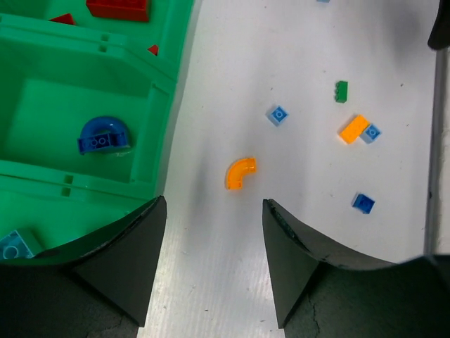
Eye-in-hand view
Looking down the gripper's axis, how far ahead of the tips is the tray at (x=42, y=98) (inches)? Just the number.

6.5

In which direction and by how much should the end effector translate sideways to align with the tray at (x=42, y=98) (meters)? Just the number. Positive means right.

-0.194

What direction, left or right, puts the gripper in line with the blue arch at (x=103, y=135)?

left

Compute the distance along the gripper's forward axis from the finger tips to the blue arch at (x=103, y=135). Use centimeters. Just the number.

11.9

